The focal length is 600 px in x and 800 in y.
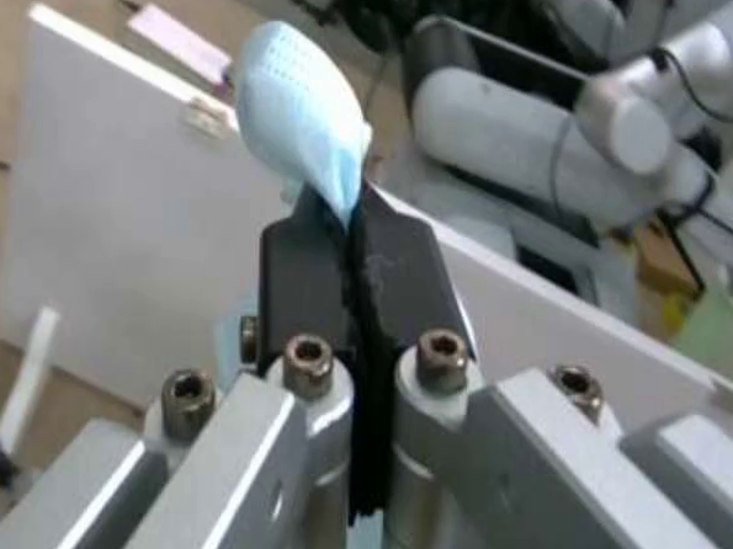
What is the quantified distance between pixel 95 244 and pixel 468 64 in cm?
72.9

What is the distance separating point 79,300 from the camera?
2.462 feet

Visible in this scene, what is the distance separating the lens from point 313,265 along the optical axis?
115 mm

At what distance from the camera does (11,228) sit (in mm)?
696

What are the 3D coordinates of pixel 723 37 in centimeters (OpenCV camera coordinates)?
(53.0, -27.0, 95.9)

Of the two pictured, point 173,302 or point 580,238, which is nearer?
point 173,302

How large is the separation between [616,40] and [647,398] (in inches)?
27.74

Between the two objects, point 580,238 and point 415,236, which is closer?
point 415,236

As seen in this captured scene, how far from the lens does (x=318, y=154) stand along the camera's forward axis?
12.3cm

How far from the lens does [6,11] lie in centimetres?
117.6

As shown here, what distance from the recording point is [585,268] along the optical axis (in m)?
1.283

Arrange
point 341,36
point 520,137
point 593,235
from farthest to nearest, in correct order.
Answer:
point 341,36
point 593,235
point 520,137

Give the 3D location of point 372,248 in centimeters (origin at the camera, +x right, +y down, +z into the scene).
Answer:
(0.1, -0.4, 11.8)

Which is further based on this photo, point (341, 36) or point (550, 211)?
point (341, 36)

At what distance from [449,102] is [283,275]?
102.0cm

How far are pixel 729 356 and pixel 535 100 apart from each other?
0.698 m

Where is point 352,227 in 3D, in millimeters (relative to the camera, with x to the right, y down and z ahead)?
(-3, -8, 127)

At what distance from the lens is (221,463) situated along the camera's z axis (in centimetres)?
7.3

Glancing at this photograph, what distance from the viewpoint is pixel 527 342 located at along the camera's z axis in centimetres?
78.2

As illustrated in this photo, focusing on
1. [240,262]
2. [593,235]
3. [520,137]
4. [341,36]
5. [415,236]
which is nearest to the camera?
[415,236]

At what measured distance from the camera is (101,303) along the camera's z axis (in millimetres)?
751

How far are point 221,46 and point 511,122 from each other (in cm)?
78.1

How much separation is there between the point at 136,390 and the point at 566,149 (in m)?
0.814
